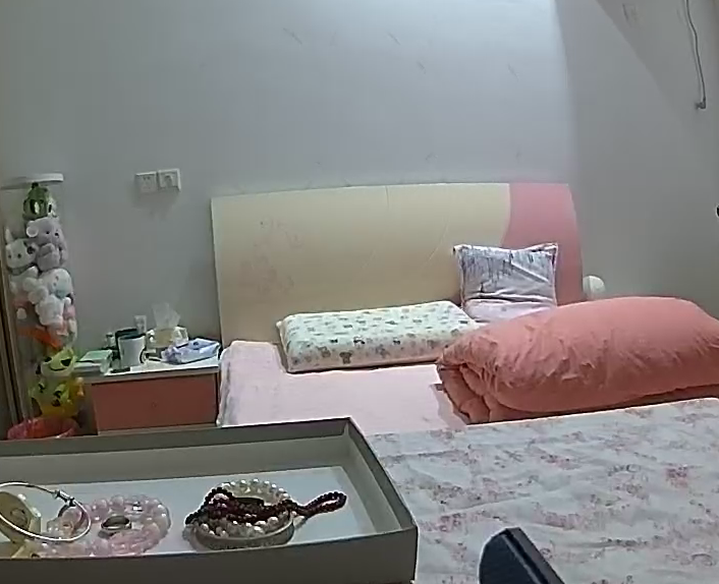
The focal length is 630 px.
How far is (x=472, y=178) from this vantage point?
2522mm

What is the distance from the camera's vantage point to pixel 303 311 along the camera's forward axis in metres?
2.370

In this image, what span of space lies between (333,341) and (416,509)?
1.575m

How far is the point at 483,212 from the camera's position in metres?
2.467

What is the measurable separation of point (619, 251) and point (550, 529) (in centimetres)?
253.7

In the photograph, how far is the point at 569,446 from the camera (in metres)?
0.529

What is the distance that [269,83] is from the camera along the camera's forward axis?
92.71 inches

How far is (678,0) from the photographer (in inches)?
104.97

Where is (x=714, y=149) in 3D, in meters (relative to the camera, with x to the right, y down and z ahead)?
(1.815, -0.742, 2.747)

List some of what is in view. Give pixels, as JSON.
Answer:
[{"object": "pink beaded bracelet", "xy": [126, 523]}]

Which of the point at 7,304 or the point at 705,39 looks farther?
the point at 705,39

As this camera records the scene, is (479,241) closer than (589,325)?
No

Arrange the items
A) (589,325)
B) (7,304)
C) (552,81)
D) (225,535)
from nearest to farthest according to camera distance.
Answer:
(225,535) → (589,325) → (7,304) → (552,81)

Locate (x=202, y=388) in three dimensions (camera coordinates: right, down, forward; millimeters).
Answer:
(-524, 321, 2043)

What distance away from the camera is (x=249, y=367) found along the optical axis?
2003mm

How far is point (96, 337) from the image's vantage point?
2303 millimetres

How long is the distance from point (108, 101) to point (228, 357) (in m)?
1.117

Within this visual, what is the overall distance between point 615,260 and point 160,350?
1.968 m
